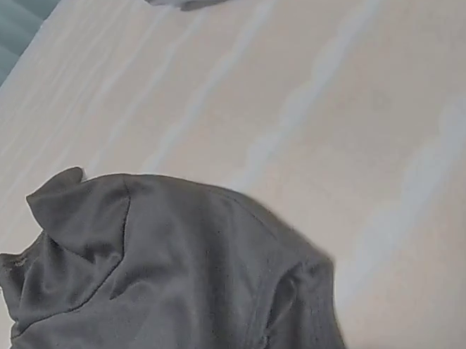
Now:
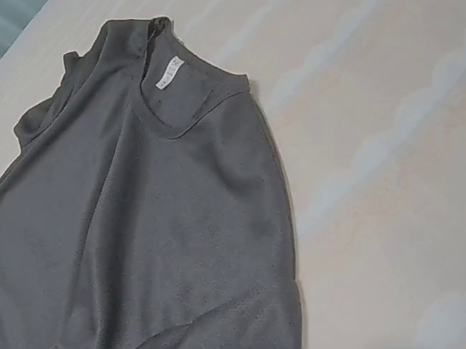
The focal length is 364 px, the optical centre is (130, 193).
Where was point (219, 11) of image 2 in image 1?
[314, 129]
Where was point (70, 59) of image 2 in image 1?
[45, 188]
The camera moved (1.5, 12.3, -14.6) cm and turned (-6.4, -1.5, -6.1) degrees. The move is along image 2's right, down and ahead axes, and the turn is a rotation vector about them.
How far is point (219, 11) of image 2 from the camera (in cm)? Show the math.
In image 1: (314, 129)
Lens distortion: too large to triangulate
Depth ≈ 29.8 cm
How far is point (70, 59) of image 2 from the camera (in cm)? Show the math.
In image 1: (45, 188)
Lens distortion: too large to triangulate
Depth ≈ 43.7 cm
